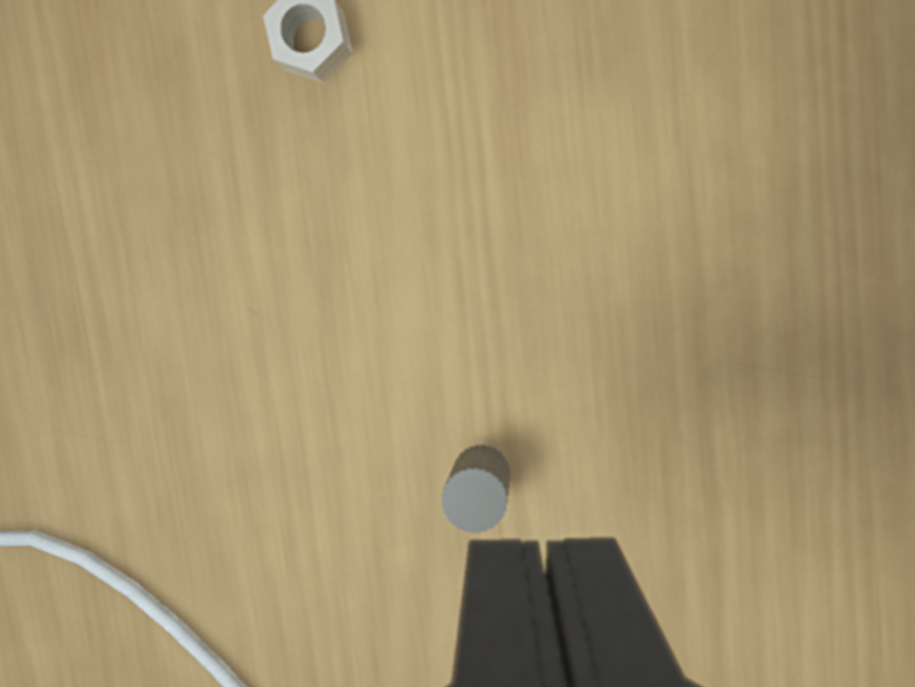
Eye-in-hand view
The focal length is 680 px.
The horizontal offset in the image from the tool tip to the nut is 2.3 inches left.
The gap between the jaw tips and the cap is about 3.0 inches.
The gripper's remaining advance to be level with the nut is 4.9 inches.
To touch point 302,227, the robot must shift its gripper 2.2 inches left, 1.3 inches up and 4.7 inches forward.
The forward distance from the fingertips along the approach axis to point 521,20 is 4.9 inches.
